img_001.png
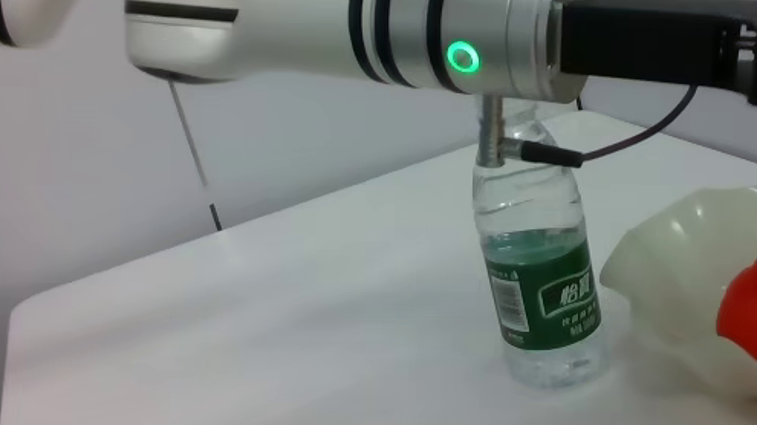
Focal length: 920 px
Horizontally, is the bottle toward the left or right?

right

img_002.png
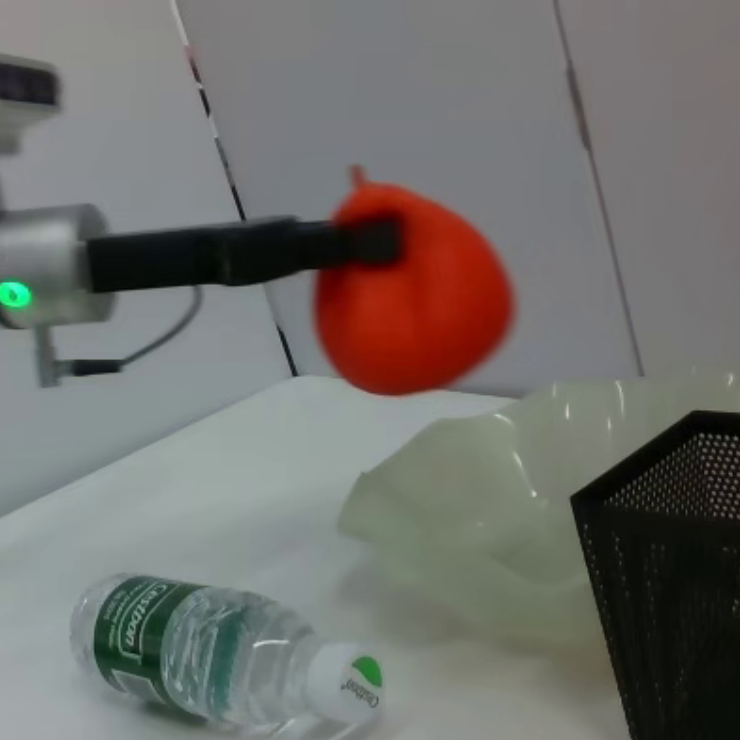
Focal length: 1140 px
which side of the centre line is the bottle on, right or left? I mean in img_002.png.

left

